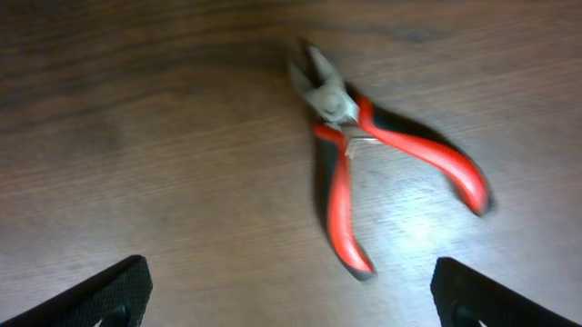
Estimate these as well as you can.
- pixel column 65, row 193 vs pixel column 109, row 299 nearer camera: pixel column 109, row 299
- camera-to-pixel column 539, row 174 distance: 5.5 inches
- which nearer pixel column 486, row 292 or pixel column 313, row 232: pixel column 486, row 292
- pixel column 538, row 132 distance to camera: 5.1 inches
- pixel column 566, row 143 depth (from camera): 5.2 inches
